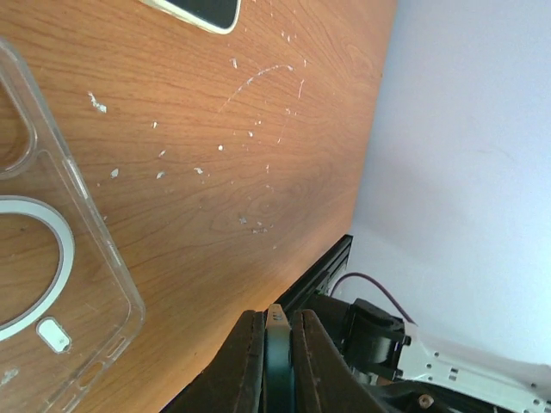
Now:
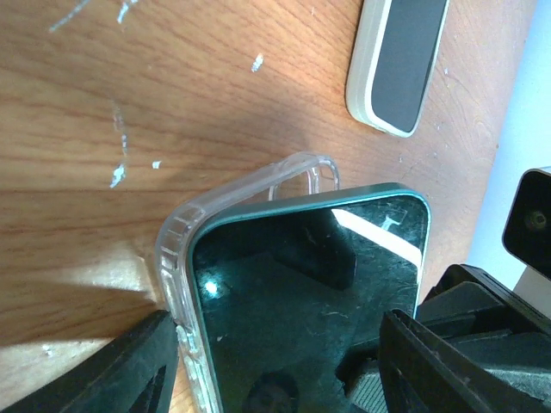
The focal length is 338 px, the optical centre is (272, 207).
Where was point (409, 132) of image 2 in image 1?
[227, 27]
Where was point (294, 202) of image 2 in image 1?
out of view
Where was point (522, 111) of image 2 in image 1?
[402, 41]
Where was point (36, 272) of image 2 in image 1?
out of view
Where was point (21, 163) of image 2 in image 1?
out of view
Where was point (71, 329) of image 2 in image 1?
out of view
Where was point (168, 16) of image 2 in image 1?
out of view
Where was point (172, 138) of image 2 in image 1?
out of view
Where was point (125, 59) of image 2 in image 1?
out of view
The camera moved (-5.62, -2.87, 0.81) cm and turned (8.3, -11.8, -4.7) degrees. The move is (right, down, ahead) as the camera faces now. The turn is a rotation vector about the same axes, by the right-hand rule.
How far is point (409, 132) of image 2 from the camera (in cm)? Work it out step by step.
Same point in image 1: (227, 27)
Lens distortion: small
Without the rotation = (227, 27) rotated by (-8.3, 11.8, 4.7) degrees = (310, 86)
Parallax in x = 310 − 409 = -99 px
Pixels from centre = 310 − 272 = 38 px
Depth = (focal length × move right − pixels from centre × move ahead) ÷ parallax = (338 × (-5.62) − 38 × 0.81) ÷ (-99) = (-1899.56 − 30.78) ÷ (-99) = -1930.34 ÷ (-99) = 19.5 cm
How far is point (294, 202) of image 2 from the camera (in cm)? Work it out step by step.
Same point in image 1: out of view, so can't triangulate
Estimated depth ≈ 8.7 cm
